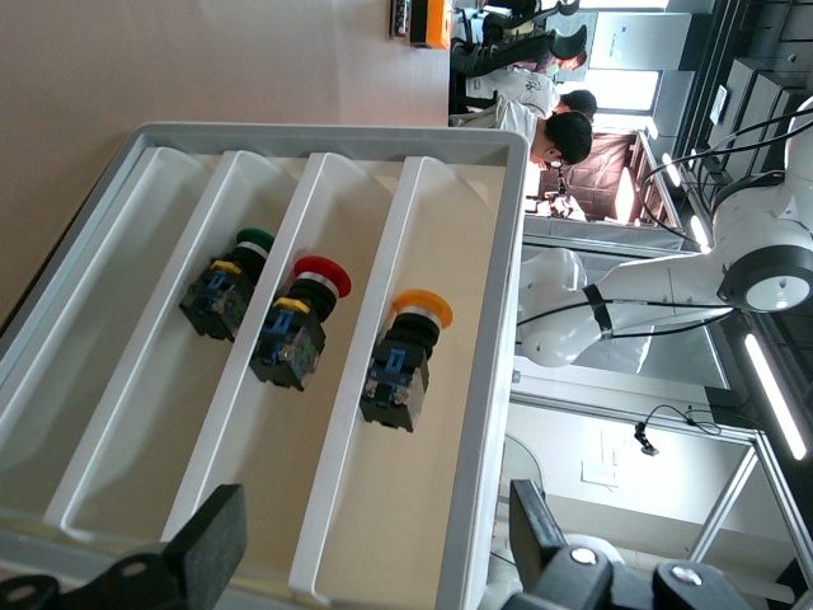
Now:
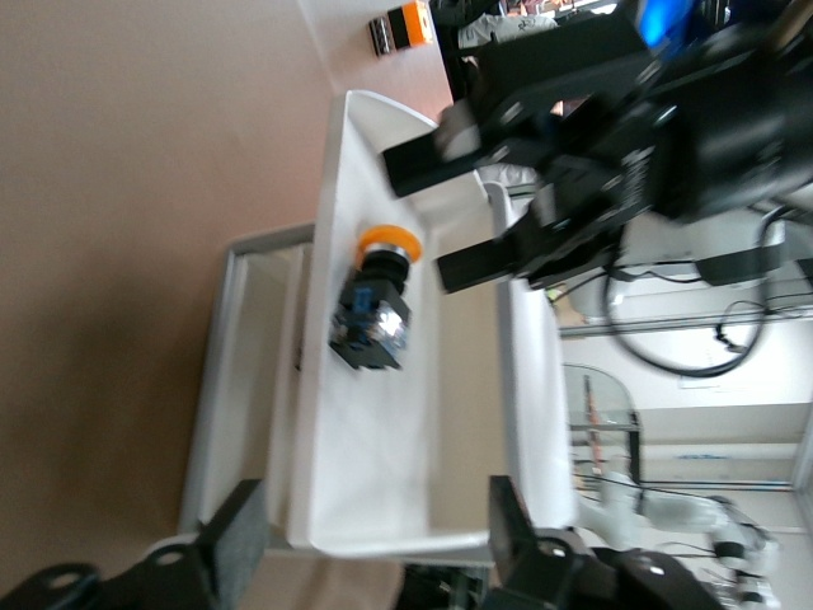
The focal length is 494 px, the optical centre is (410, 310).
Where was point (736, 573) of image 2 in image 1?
out of view
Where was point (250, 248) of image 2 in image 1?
[170, 141]
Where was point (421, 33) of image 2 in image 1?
[439, 33]
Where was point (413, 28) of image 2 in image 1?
[433, 24]
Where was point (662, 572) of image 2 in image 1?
on the gripper
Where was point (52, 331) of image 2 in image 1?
out of view
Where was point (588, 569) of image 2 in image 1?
on the gripper
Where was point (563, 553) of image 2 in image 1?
on the gripper
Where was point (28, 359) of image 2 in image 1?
out of view
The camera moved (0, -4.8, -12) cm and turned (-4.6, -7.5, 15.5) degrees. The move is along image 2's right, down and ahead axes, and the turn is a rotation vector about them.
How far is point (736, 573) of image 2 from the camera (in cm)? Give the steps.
In image 1: out of view, so can't triangulate
Estimated depth ≈ 148.1 cm
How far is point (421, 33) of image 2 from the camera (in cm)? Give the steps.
In image 1: (439, 33)
Lens distortion: small
Corrected for the turn = (439, 33) rotated by (4.6, 7.5, -15.5) degrees = (421, -30)
Shift in y = -30 - 33 = -63 px
Pixels from centre = -30 - 310 = -340 px
Depth = (focal length · move down - pixels from centre · move ahead) / shift = (494 · (-4.8) - (-340) · (-12)) / (-63) = (-2371.2 - 4080) / (-63) = -6451.2 / (-63) = 102.4 cm
